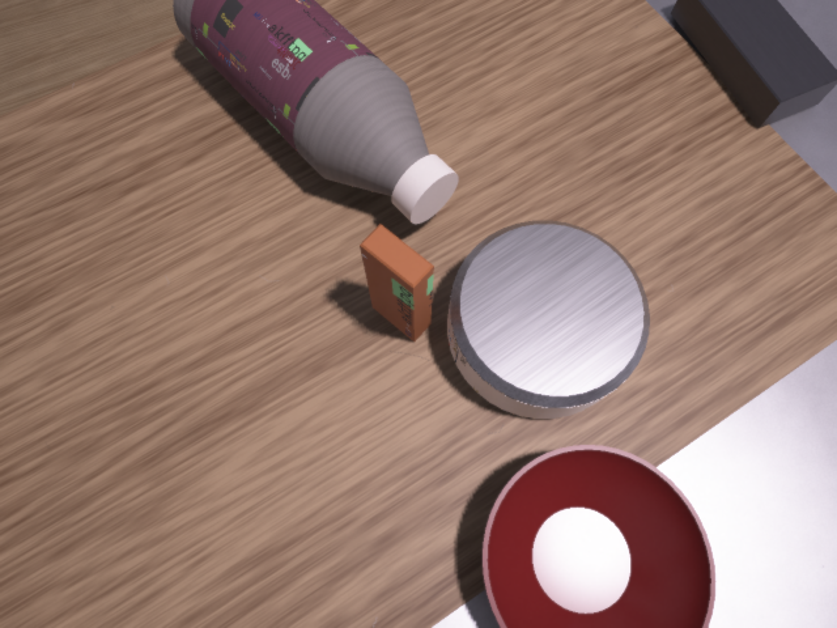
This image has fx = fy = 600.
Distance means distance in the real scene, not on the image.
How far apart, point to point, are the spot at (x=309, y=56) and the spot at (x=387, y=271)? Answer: 0.113 metres
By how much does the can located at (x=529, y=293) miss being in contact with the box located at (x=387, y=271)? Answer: 0.008 metres
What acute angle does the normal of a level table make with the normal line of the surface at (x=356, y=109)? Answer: 30°
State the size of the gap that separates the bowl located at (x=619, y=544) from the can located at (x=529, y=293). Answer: 0.015 metres
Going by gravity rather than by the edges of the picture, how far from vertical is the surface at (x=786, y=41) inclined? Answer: 90°
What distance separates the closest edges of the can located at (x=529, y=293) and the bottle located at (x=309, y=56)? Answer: 0.030 metres
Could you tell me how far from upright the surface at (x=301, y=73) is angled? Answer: 66°
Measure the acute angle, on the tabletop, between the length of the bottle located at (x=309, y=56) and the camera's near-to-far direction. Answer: 42°
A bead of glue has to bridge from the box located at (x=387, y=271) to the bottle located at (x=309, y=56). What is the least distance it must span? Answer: 0.026 metres
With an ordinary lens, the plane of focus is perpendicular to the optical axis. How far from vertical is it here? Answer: 70°
